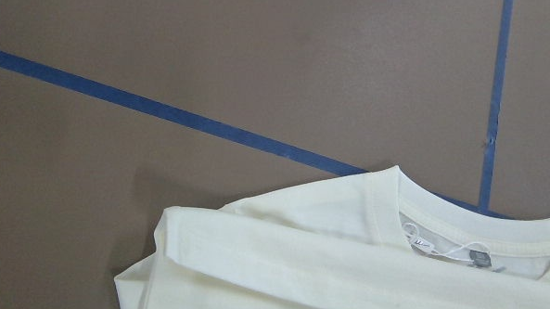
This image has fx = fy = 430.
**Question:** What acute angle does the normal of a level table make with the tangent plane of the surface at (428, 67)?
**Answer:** 90 degrees

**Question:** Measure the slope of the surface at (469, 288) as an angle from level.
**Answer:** 5 degrees

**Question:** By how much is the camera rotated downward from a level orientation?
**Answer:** 72 degrees

